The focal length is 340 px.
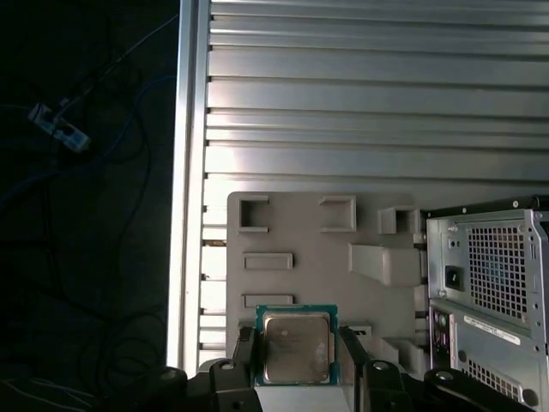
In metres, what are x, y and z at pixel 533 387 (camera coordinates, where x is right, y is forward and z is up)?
(0.183, 0.238, -0.125)

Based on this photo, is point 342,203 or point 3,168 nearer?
point 342,203

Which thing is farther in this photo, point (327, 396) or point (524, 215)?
point (327, 396)

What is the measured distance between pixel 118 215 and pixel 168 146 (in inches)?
12.30

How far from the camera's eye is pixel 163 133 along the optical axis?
1258 mm

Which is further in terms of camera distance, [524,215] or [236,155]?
[236,155]

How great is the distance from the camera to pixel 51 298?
120.3 centimetres

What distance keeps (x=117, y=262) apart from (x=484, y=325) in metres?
1.197

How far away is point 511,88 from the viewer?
419 mm

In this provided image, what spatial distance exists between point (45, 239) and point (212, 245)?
1104 millimetres

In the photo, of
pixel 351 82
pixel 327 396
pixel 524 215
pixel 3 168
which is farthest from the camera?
pixel 3 168

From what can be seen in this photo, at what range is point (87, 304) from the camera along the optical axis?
3.957ft

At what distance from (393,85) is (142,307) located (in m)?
1.130

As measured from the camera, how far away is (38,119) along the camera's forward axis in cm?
121.6

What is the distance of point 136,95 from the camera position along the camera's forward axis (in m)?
1.265

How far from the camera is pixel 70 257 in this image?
1.212 metres

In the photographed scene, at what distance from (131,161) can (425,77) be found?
109.7cm

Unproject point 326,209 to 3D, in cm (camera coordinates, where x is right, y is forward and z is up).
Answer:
(6.1, 39.7, 0.2)

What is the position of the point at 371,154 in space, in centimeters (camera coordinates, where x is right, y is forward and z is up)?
(11.7, 41.0, 6.8)

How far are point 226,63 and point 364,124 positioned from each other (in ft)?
0.607

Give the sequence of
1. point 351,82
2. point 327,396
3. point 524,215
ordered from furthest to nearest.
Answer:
point 351,82, point 327,396, point 524,215

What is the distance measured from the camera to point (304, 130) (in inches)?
16.20

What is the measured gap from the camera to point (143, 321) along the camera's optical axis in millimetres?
1212
